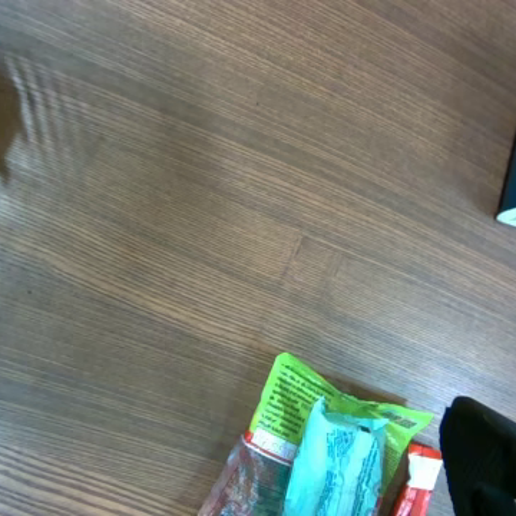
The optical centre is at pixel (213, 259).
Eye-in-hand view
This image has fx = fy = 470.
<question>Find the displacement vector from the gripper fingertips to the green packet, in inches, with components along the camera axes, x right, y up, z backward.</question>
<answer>(2.3, -2.3, -9.5)</answer>
